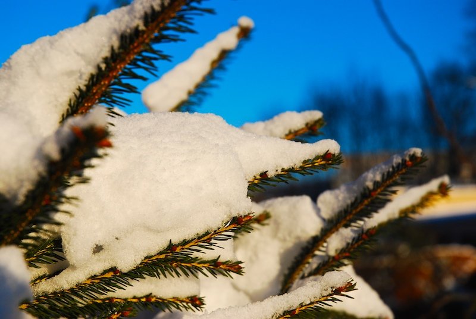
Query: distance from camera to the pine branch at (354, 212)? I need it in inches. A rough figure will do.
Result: 15 inches.
